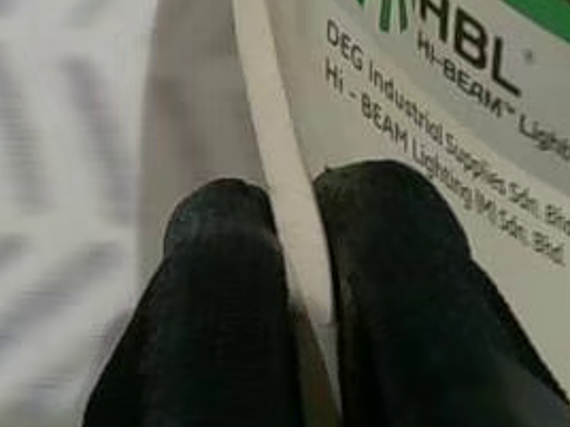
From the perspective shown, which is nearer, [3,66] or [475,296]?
[475,296]

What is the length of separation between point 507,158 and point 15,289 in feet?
0.276

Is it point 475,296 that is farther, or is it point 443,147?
point 443,147

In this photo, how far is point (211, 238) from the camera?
7.6 cm

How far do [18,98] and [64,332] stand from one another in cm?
4.2

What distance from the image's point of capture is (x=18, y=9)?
0.151m

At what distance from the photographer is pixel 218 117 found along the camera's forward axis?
15.5 centimetres

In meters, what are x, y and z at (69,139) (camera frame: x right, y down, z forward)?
(-0.039, -0.013, 0.151)

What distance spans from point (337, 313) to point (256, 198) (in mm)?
15

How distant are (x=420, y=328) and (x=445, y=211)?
0.060 feet

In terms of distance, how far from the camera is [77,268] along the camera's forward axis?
0.148 metres

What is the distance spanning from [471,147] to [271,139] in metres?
0.061

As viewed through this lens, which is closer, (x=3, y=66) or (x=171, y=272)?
(x=171, y=272)

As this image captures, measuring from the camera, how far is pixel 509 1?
0.476 ft

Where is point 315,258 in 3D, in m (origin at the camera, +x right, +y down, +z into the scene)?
(0.003, 0.004, 0.077)

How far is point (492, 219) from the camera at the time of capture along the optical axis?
0.138m

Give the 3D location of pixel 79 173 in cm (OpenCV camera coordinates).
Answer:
(-3.6, -0.7, 15.0)

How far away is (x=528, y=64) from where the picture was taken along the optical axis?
14.4cm

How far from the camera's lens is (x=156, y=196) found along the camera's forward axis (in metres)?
0.153

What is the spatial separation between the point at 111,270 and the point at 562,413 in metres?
0.097

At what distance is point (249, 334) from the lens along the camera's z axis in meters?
0.067
